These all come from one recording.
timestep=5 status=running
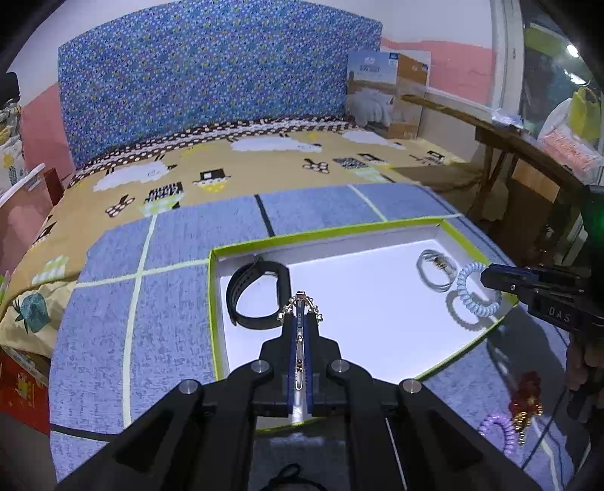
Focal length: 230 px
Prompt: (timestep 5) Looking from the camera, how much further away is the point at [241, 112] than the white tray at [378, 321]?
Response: 34.7 inches

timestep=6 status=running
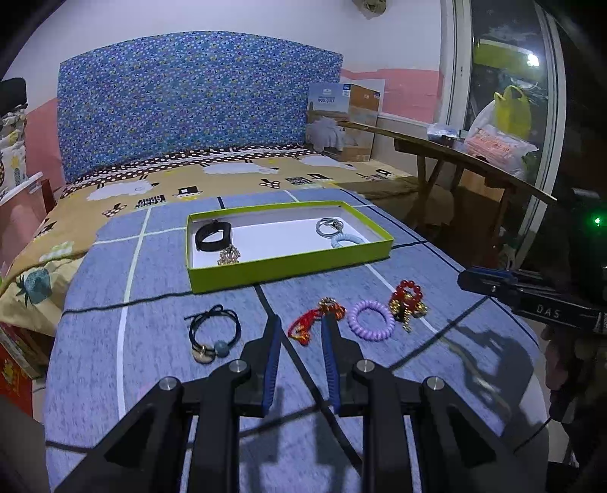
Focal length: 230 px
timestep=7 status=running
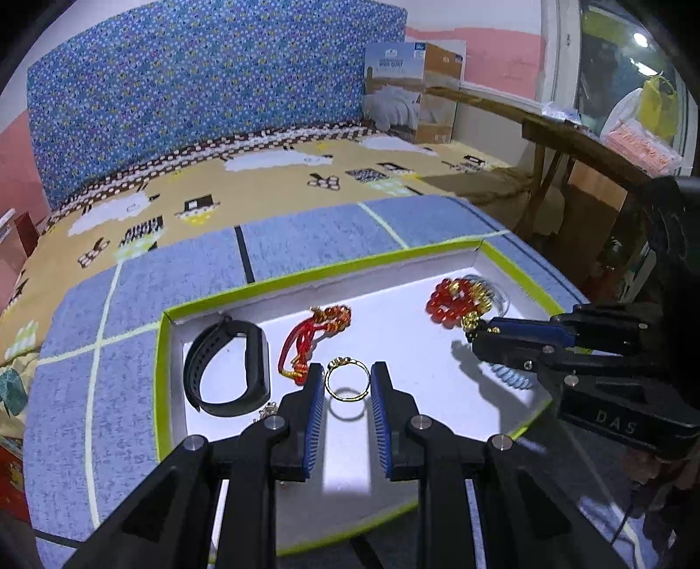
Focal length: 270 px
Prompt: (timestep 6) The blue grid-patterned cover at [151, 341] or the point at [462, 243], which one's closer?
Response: the blue grid-patterned cover at [151, 341]

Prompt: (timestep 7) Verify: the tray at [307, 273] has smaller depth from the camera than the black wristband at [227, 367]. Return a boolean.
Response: false

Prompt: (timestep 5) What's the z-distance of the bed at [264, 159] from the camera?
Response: 26.8 inches

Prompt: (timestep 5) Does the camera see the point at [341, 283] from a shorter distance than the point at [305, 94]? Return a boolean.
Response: true

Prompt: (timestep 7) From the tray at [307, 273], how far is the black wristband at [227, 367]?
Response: 3.3 inches

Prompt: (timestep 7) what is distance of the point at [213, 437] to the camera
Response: 4.9 inches

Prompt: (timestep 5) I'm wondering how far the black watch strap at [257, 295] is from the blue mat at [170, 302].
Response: 3.2 inches

